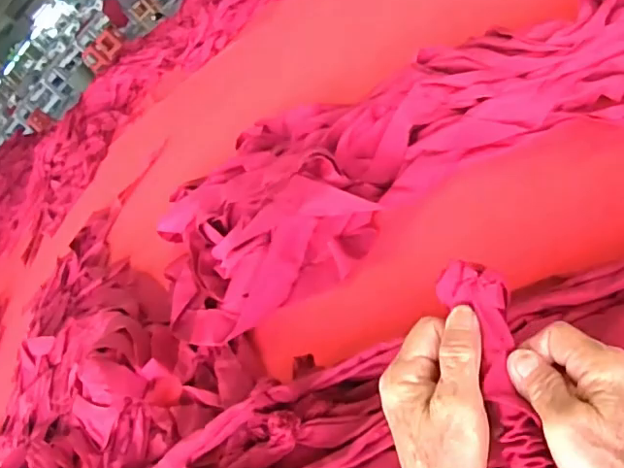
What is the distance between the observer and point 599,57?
0.524 metres

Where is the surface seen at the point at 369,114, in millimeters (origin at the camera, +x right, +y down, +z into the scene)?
(66, -147, 732)

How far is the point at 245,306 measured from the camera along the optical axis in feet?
2.264

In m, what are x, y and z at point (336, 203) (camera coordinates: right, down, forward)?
(0.026, -0.034, 0.672)

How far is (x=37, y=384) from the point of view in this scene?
3.510ft

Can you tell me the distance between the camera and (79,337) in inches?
39.80

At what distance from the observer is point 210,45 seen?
167.2 centimetres

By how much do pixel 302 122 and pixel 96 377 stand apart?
0.456m

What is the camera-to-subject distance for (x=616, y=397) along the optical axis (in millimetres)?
242

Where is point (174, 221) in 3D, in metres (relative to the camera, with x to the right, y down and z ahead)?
(-0.221, -0.024, 0.940)

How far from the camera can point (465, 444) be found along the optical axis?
0.875 ft

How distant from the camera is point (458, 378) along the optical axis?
0.921 feet

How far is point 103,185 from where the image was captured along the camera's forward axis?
168.4cm
